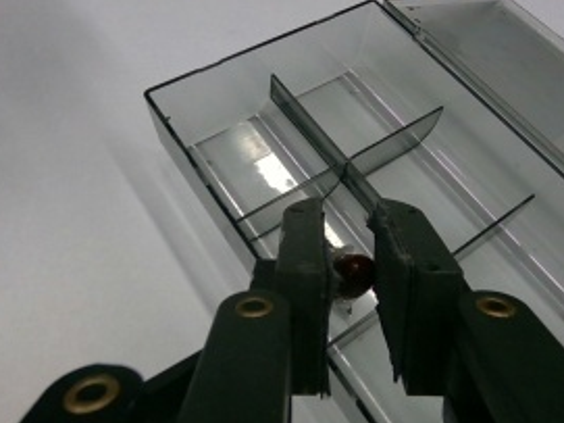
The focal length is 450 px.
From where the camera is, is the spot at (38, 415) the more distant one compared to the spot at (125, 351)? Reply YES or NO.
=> NO
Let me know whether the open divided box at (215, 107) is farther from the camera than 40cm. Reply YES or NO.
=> NO
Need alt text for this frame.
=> Black gripper fingers with a small dark red item between them, over a clear divided box on a pale surface.
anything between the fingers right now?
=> A small, round, dark reddish-brown item
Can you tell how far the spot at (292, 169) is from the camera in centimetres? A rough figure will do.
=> approx. 22cm
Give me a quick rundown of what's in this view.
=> A transparent, grey-tinted box with thin dividers sits open on a plain pale surface. Two black gripper fingers reach in from the bottom of the frame, with a small dark reddish-brown round item between their tips. The compartments that can be seen clearly look empty.
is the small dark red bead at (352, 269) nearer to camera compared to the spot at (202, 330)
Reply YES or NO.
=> YES
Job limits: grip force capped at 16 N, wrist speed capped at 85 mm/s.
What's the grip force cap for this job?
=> Grip force is capped at 16 N.
